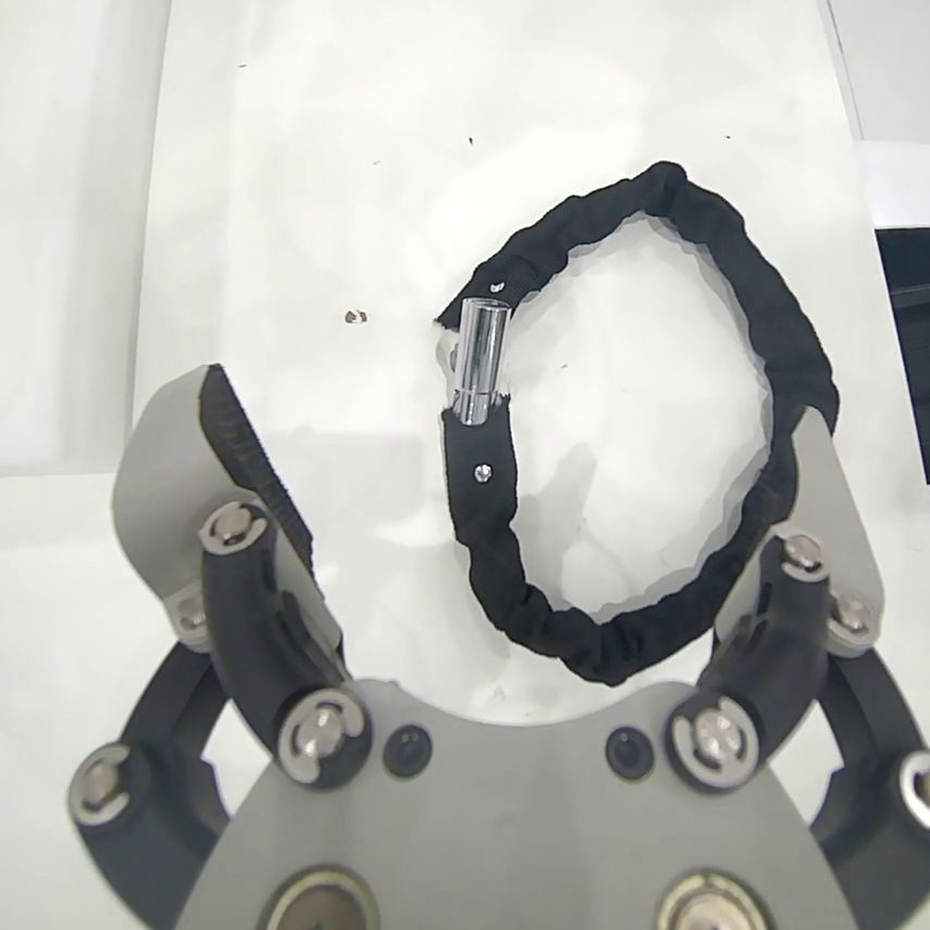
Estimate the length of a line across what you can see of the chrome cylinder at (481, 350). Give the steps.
Actual span ~ 4.9 cm
Edges: (474, 424), (486, 299)
Span in the image = sqrt((486 - 474)**2 + (424 - 299)**2) = 126 px
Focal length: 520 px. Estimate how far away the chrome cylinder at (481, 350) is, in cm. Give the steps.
Distance = focal length * actual span / span in the image = 520 * 4.9 / 126 = 20.2 cm
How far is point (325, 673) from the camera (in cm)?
6.9
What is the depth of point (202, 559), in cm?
7.9
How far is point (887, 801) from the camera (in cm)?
6.1
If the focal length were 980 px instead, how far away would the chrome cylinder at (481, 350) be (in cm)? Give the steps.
Distance = focal length * actual span / span in the image = 980 * 4.9 / 126 = 38.1 cm
